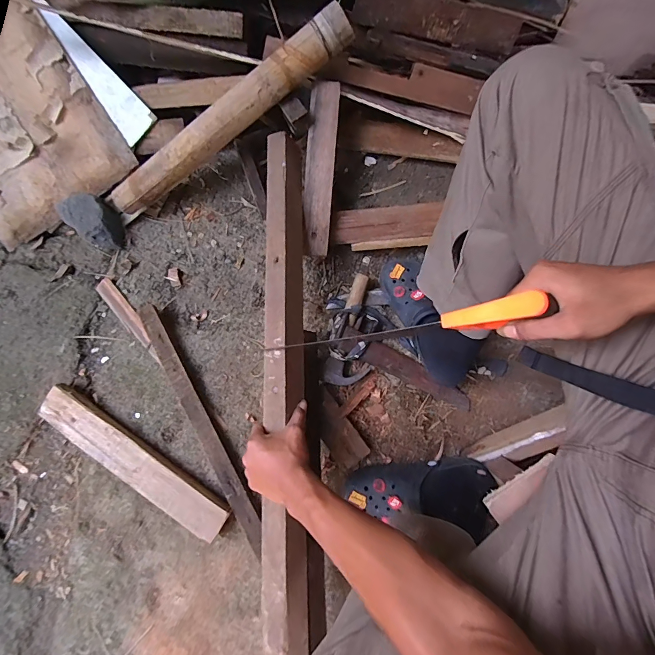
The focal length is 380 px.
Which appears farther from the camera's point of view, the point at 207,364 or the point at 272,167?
the point at 207,364

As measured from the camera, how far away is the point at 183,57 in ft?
2.263

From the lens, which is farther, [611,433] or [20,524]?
[20,524]

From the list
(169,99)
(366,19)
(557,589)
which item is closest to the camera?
(557,589)

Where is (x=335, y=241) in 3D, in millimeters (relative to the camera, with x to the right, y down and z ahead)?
(15, -176, 737)

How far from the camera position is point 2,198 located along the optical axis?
751 millimetres

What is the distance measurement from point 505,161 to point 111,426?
749mm

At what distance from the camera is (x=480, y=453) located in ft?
2.275

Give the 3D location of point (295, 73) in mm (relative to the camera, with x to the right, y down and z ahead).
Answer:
(-55, -432, 603)

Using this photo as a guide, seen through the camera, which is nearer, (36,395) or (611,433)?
(611,433)

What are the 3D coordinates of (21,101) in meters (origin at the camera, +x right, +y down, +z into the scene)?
(-0.603, -0.447, 0.709)

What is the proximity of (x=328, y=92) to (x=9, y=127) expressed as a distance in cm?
64.1

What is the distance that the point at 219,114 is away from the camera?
630 millimetres

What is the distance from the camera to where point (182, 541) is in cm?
70.1

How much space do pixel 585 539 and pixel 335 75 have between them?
30.53 inches

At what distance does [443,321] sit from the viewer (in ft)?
1.265

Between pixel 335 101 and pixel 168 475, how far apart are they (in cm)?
72.3

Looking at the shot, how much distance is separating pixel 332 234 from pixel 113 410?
1.771ft

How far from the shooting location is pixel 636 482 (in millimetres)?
326

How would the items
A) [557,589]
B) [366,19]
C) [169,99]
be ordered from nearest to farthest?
[557,589]
[366,19]
[169,99]

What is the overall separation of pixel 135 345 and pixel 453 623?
0.673 m

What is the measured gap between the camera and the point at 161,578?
0.696m

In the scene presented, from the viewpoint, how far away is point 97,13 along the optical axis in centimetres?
64.8
